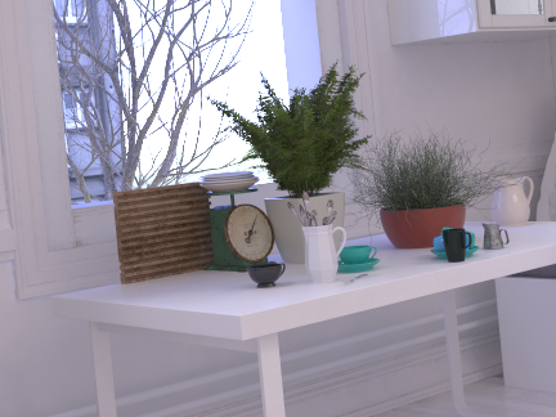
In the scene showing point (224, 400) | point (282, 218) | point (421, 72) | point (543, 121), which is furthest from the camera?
point (543, 121)

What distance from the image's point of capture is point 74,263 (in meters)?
3.18

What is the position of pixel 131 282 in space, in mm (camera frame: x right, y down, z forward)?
(-374, 188, 2927)

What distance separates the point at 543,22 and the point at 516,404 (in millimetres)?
1306

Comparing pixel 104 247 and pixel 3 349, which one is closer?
pixel 3 349

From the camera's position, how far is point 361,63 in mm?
3923

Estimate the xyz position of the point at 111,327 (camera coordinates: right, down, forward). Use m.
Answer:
(-0.41, 0.29, 2.80)

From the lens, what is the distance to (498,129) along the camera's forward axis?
14.5 ft

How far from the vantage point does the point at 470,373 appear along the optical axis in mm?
4213

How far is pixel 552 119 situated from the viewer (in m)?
4.65

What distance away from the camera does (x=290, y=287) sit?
2.59 metres

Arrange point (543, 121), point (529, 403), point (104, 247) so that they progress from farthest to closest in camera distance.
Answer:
point (543, 121)
point (529, 403)
point (104, 247)

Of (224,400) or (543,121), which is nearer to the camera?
(224,400)

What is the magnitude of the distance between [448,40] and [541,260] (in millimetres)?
1378

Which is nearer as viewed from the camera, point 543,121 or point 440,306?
point 440,306

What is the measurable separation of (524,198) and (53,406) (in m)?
1.51

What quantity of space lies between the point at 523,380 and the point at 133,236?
5.66 feet

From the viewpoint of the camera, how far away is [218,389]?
351 centimetres

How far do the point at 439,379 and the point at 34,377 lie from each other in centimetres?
161

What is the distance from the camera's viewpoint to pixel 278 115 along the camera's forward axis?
287 cm

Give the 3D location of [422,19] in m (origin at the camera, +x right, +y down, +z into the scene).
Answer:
(0.50, -0.65, 3.91)

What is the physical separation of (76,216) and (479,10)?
149 cm

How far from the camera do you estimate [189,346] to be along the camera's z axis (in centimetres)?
344
